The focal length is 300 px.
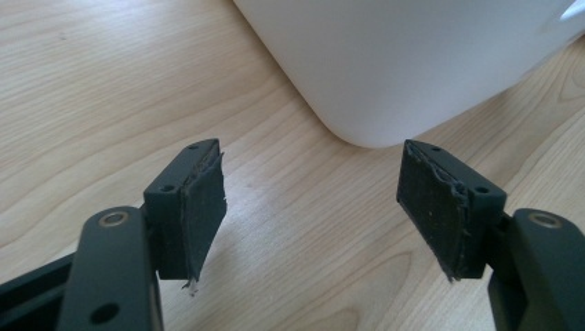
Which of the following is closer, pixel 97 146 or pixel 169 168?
pixel 169 168

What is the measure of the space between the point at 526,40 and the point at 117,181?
0.182 meters

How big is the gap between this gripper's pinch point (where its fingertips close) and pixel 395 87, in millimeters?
49

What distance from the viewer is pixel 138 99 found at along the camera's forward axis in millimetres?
160

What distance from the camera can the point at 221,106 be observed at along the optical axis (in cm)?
16.7

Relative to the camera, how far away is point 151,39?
179 millimetres

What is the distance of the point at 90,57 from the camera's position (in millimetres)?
166

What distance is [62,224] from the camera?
4.99 inches

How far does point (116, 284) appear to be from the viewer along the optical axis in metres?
0.054

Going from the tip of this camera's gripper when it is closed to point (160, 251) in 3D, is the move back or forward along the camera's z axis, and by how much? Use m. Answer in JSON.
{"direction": "back", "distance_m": 0.031}

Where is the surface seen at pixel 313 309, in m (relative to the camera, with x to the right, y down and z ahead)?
(0.009, 0.063, 0.130)

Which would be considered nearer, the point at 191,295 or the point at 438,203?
the point at 438,203

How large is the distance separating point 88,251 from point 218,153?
52 millimetres

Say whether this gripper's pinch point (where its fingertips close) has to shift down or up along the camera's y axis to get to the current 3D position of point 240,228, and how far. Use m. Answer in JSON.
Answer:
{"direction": "down", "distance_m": 0.034}

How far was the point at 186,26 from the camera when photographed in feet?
0.619

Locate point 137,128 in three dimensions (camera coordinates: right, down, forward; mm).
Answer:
(-79, -19, 152)

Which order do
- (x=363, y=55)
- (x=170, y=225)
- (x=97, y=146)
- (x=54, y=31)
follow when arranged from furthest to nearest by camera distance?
1. (x=54, y=31)
2. (x=97, y=146)
3. (x=363, y=55)
4. (x=170, y=225)

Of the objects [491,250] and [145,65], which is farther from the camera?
[145,65]

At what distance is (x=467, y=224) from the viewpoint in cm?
7.6

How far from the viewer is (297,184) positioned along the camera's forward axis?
154 millimetres

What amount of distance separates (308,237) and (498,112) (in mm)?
164

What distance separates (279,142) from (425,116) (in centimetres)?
7.5

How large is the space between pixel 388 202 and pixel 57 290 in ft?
0.458

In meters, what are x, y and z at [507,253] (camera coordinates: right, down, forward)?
(0.051, 0.021, 0.070)

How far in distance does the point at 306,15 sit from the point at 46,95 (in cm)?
13.7

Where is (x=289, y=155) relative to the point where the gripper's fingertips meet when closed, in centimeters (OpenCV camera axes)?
(-0.7, -0.1, 5.3)

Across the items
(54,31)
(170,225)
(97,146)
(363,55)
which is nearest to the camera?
(170,225)
